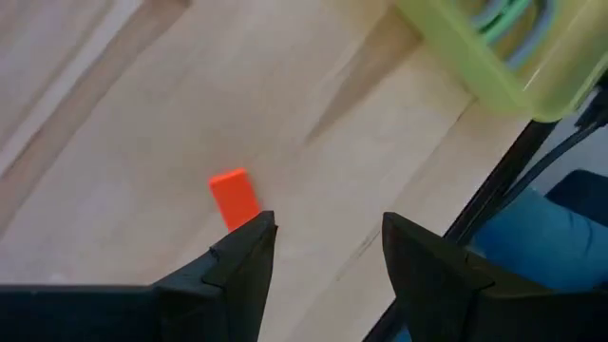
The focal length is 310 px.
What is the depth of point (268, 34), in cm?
15.7
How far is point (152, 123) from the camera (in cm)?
14.8
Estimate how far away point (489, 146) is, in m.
0.216
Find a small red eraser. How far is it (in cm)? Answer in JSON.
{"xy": [231, 186], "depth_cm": 16.2}
